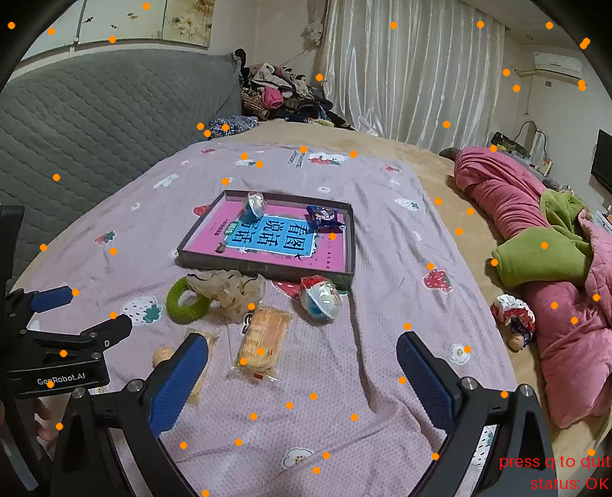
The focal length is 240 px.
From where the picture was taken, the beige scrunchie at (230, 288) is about 28.3 centimetres away.
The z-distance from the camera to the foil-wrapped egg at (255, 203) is 46.2 centimetres.
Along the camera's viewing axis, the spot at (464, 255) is 47.1 centimetres out.
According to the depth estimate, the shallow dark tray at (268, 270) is 36.5 centimetres from the camera.
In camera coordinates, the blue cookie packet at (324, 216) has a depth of 47.0 centimetres.
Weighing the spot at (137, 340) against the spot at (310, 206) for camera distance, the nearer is the spot at (137, 340).
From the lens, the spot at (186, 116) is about 90.6 centimetres away.
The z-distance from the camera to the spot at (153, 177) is 61.3 centimetres.
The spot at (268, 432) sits 19.4 centimetres from the camera.
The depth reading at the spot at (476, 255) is 48.1 centimetres.
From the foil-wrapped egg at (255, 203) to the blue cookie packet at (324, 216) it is 14.4 centimetres.
